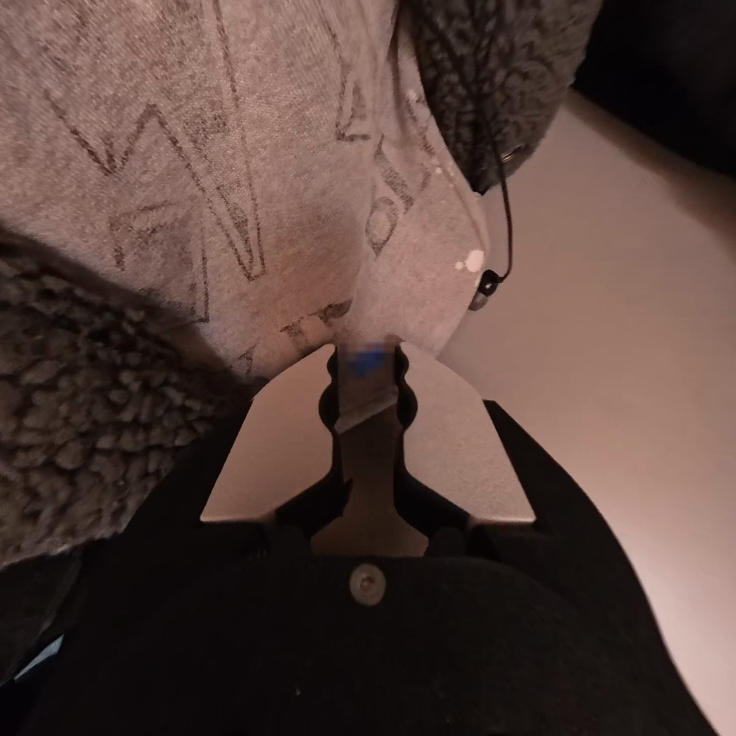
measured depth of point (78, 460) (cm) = 5.7
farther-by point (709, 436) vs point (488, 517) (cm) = 7.3
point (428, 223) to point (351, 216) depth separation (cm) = 2.6
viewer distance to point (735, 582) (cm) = 12.5
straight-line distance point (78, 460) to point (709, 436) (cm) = 21.9
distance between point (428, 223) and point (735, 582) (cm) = 19.4
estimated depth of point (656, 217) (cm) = 15.7
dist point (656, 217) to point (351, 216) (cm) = 16.1
